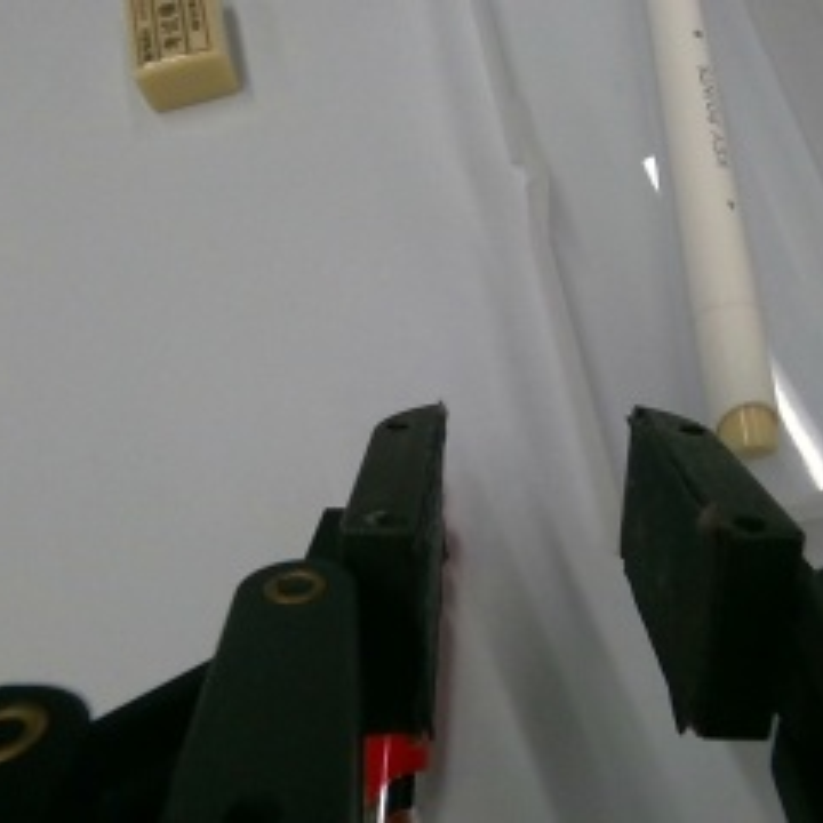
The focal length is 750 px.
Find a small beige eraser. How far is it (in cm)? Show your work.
Location: (186, 77)
Edge pixels: (132, 58), (227, 42)
Size in pixels = √((227 - 132)² + (58 - 42)²) = 96 px
Real size ≈ 2.3 cm
Depth = focal length × real size / size in pixels = 750 × 2.3 / 96 = 18.0 cm
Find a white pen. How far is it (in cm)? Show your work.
Location: (701, 180)
Edge pixels: (681, 232), (738, 222)
Size in pixels = √((738 - 681)² + (232 - 222)²) = 58 px
Real size ≈ 1.1 cm
Depth = focal length × real size / size in pixels = 750 × 1.1 / 58 = 14.2 cm
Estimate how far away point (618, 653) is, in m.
0.133
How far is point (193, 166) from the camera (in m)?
0.182
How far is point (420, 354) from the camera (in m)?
0.158
